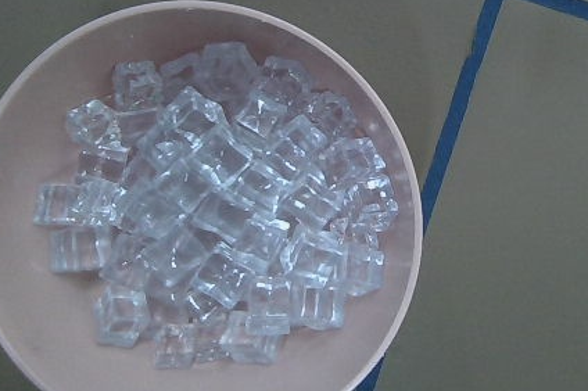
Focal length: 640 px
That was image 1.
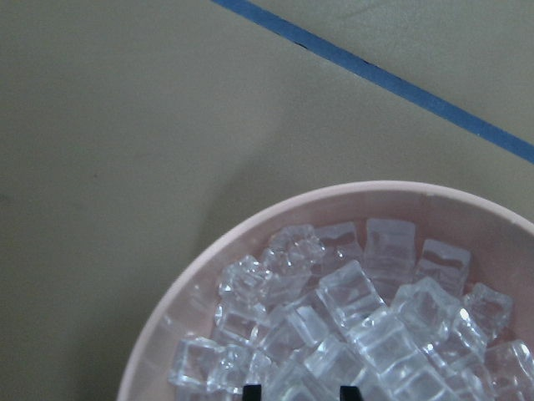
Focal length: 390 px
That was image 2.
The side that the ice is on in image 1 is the left.
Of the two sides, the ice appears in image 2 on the right.
